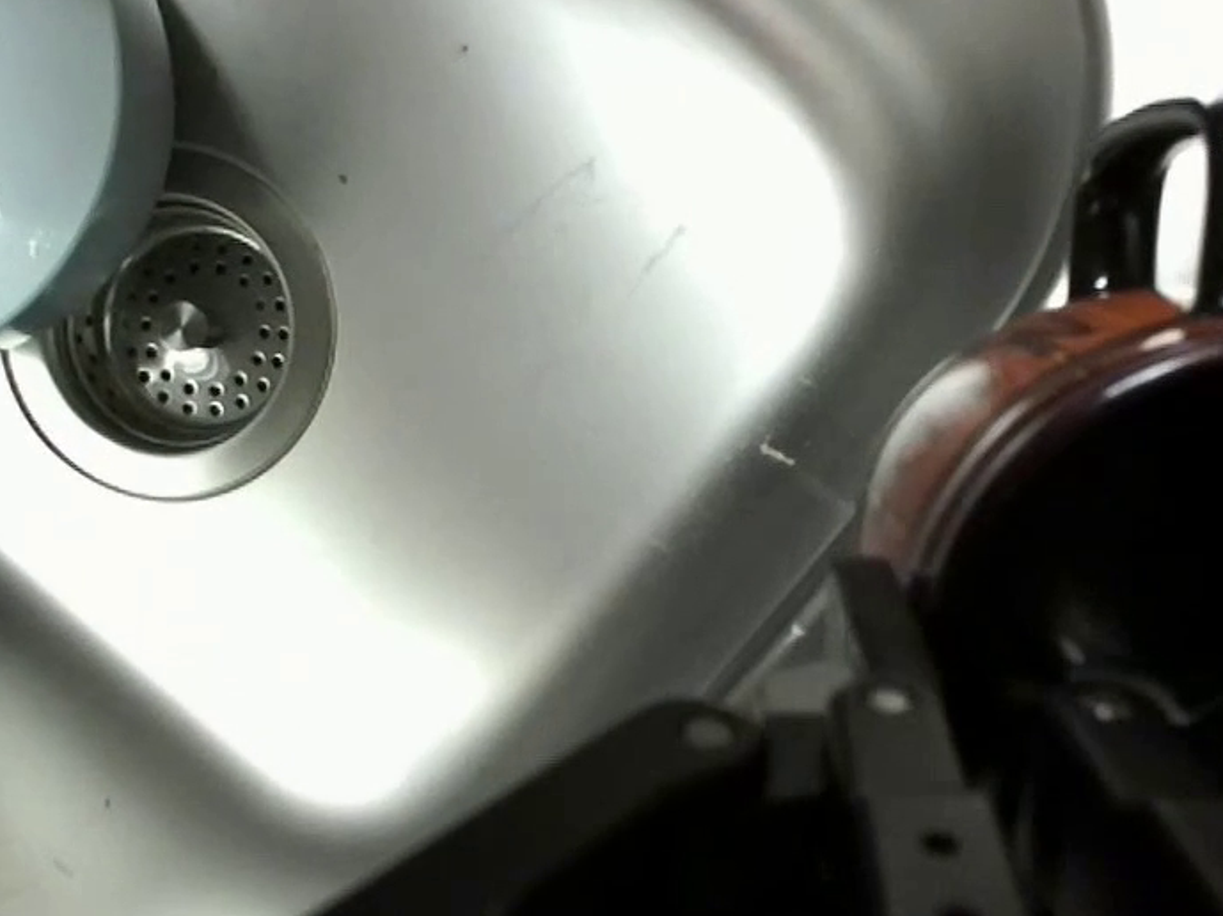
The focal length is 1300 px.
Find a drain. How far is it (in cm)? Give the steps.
Pixel: (173, 380)
Opposite edges: (87, 473), (299, 222)
Size in pixels = sqrt((299 - 87)^2 + (473 - 222)^2) = 329 px
Actual size: about 11.0 cm
Depth = focal length * actual size / size in pixels = 1300 * 11.0 / 329 = 43.5 cm
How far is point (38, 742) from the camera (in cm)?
40.4
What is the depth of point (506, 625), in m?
0.417
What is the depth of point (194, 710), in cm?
43.3
